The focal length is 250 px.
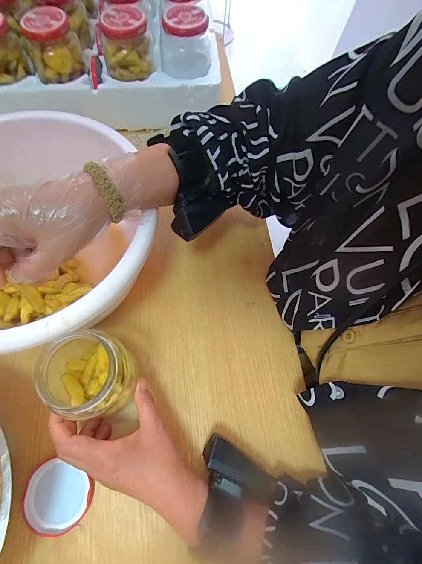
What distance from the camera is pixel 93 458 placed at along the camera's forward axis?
210 millimetres

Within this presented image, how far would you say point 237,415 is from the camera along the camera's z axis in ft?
0.991

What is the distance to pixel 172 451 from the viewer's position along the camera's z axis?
0.769ft

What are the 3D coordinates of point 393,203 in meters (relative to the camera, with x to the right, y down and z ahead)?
(0.139, -0.058, 0.222)

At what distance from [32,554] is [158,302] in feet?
0.998

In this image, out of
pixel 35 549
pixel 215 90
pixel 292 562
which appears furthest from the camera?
pixel 215 90

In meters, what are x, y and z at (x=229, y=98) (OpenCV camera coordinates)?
(0.036, -0.428, 0.660)

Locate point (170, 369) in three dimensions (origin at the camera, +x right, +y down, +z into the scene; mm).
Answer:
(-55, 117, 318)

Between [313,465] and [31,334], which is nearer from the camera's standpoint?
[31,334]

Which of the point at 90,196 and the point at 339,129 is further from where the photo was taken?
the point at 339,129

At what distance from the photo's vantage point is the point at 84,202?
0.211 metres

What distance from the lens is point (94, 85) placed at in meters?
0.449

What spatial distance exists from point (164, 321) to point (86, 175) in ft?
0.656

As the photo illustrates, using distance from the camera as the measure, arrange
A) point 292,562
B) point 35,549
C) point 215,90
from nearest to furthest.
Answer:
point 292,562 → point 35,549 → point 215,90

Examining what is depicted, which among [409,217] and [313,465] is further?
[313,465]

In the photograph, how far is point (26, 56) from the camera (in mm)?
430

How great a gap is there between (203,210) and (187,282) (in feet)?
0.413

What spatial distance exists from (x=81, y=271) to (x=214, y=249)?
203 millimetres

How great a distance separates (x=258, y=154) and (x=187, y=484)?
335 millimetres

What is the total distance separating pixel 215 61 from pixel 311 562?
67.3 centimetres

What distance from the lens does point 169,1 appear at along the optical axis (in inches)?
17.36

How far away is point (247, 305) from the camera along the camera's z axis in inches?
14.53

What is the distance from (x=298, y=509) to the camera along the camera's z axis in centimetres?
23.5
